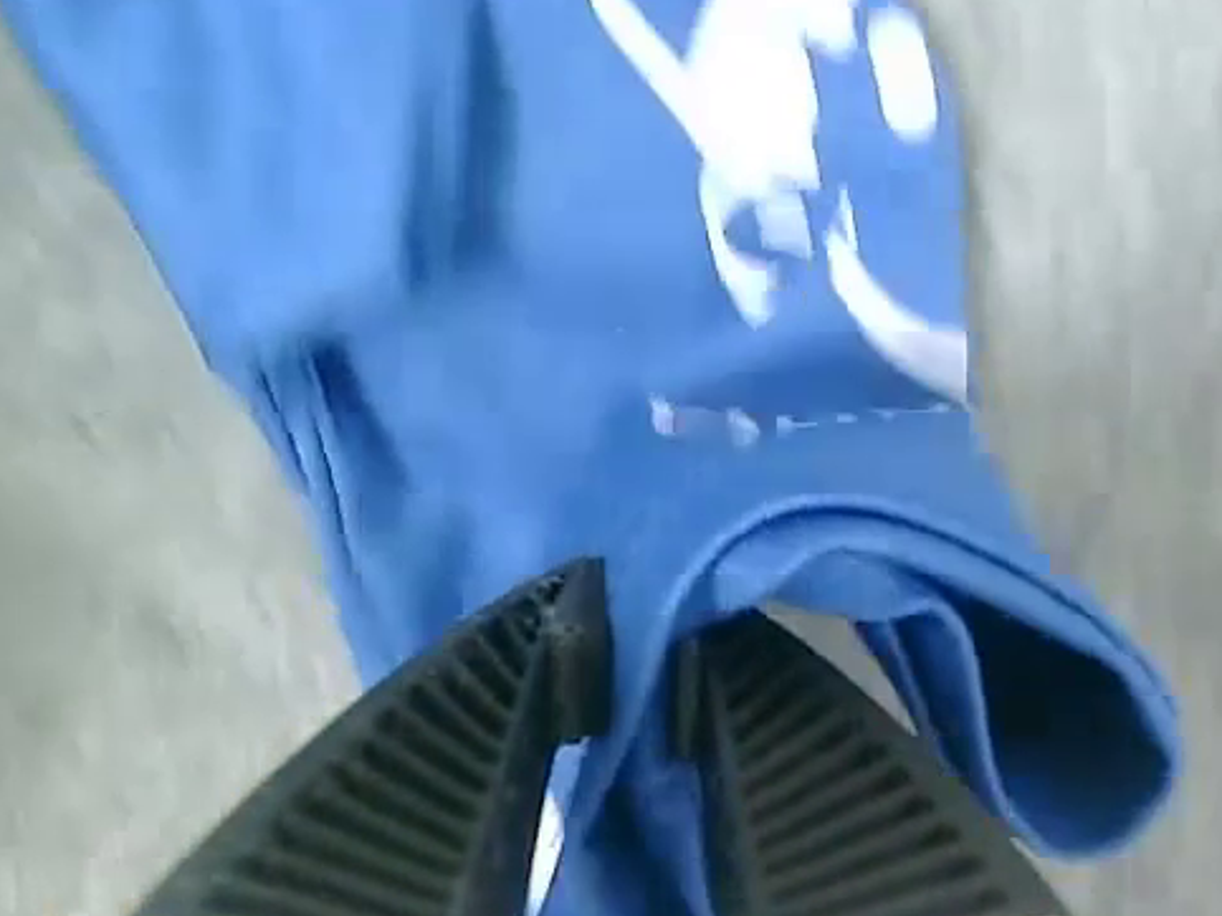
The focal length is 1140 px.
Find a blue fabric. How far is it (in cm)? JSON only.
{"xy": [519, 132], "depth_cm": 19.6}
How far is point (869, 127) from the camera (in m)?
0.21
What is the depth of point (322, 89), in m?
0.19
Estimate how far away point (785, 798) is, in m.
0.09
